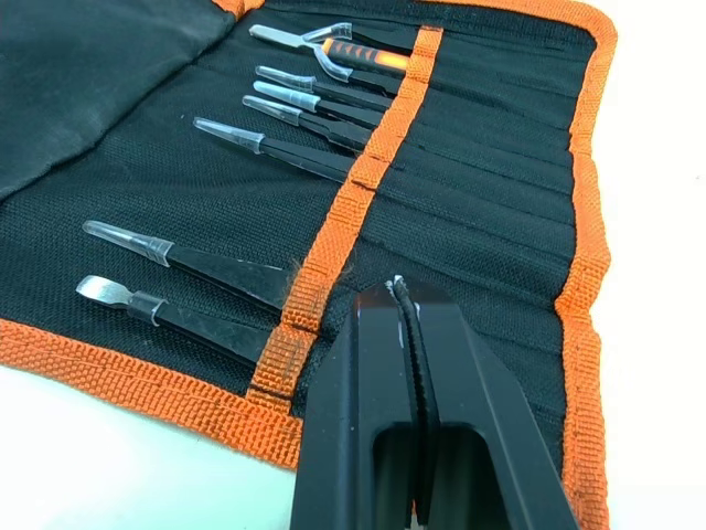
Input: What's the distance from my viewpoint to the point at (516, 353)?
Output: 10.3 cm.
Input: Judge whether the point at (249, 463) lies more than 21 cm away from the camera. (yes/no)
Output: No.
Input: Find the distance between the point at (236, 335) and the camera.
Output: 10.0 cm.
Input: What's the z-distance of the point at (175, 140) from the camera?
Output: 14.2 cm.
